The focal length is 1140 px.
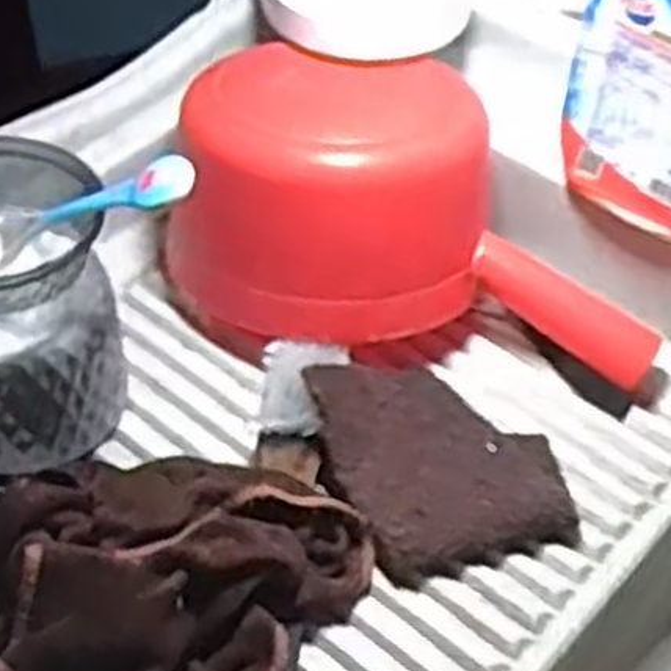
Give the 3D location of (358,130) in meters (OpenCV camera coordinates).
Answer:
(0.012, -0.106, 0.600)

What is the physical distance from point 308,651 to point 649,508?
0.20 metres

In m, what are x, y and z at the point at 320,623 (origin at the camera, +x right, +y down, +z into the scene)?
(-0.007, 0.128, 0.501)

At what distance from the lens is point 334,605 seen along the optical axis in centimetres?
50.4

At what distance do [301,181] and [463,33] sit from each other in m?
0.17

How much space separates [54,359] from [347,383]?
0.14 metres

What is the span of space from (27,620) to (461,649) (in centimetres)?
18.9

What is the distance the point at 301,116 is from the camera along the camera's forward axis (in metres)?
0.60

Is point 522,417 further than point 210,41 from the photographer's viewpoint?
No

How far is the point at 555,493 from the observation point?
0.55m

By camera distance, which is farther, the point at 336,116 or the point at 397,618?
the point at 336,116

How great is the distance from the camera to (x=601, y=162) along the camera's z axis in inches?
24.07

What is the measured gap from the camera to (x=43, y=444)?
530mm

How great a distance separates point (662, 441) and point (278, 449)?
0.687ft

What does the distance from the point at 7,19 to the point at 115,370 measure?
124.3 cm

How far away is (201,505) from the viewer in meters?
0.49

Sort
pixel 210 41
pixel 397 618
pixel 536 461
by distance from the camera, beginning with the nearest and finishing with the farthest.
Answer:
1. pixel 397 618
2. pixel 536 461
3. pixel 210 41

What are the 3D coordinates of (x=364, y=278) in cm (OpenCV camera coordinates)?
(1.5, -3.0, 60.2)

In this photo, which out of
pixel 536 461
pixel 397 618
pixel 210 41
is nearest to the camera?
pixel 397 618

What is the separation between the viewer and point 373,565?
521 mm

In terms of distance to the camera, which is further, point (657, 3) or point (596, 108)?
point (596, 108)

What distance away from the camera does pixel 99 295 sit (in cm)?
53.9

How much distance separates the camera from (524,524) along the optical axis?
539 millimetres
